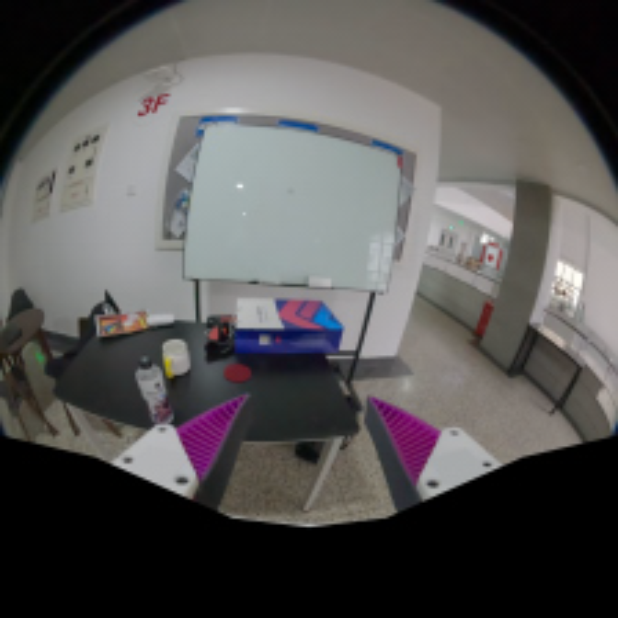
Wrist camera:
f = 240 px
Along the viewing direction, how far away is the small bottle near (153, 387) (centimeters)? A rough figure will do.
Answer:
43 cm
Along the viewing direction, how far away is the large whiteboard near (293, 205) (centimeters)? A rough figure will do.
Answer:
122 cm
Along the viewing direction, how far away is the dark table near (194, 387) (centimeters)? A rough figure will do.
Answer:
64 cm
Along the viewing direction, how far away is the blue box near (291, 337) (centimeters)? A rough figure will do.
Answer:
89 cm
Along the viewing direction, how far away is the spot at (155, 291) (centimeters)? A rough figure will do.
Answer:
160 cm
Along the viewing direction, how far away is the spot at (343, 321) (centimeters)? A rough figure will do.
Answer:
201 cm
